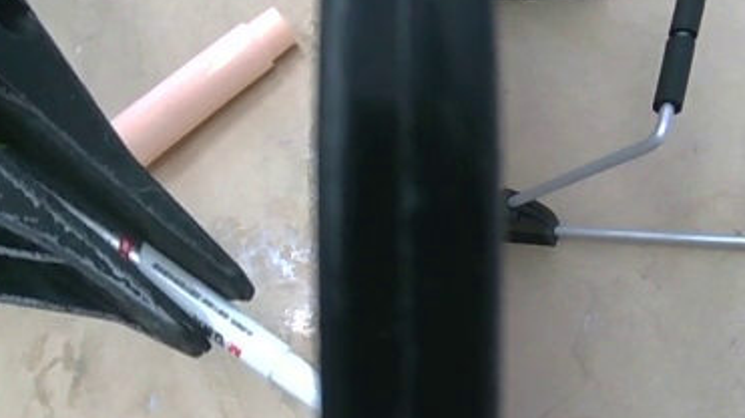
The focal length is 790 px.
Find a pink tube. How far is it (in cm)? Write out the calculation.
Location: (241, 57)
Edges: (189, 62), (223, 105)
Span in pixels = √((223 - 189)² + (105 - 62)²) = 55 px
Actual span ≈ 3.1 cm
Depth = focal length · actual span / span in pixels = 790 · 3.1 / 55 = 44.5 cm
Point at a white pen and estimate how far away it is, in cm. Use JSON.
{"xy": [233, 330], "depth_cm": 18.4}
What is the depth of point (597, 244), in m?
0.370
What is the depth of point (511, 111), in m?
0.415
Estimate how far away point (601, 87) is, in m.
0.400
